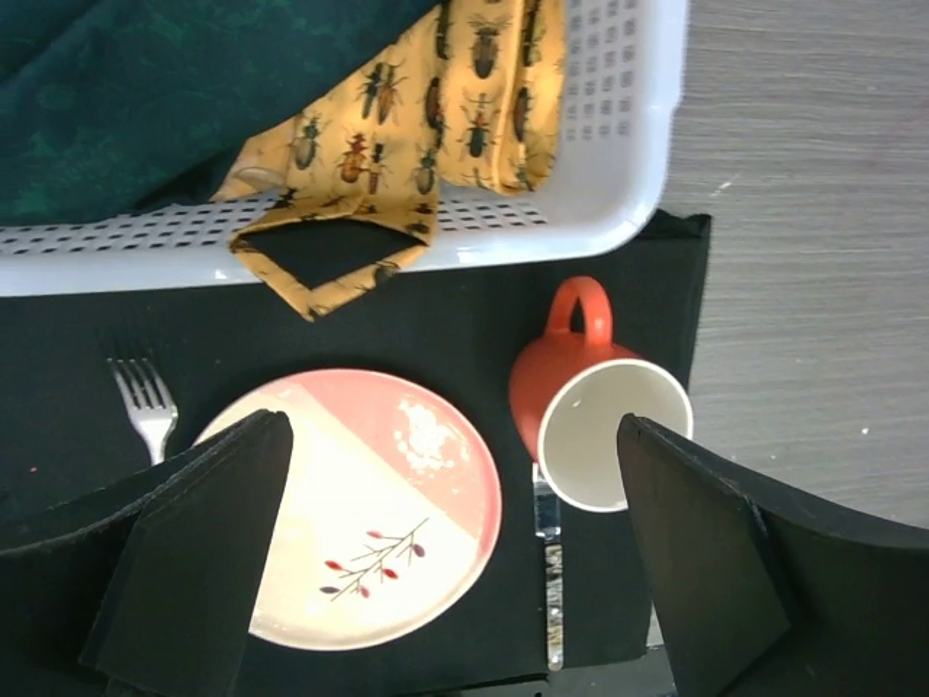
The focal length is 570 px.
Query: If an object at the centre and the white perforated basket seen at (610, 189) were listed from right to left, would the white perforated basket seen at (610, 189) be listed before or after the centre object?
Result: before
Query: Which way should the white perforated basket seen at (610, 189) slide to get closer to the centre of the photo, right or left?
Result: left
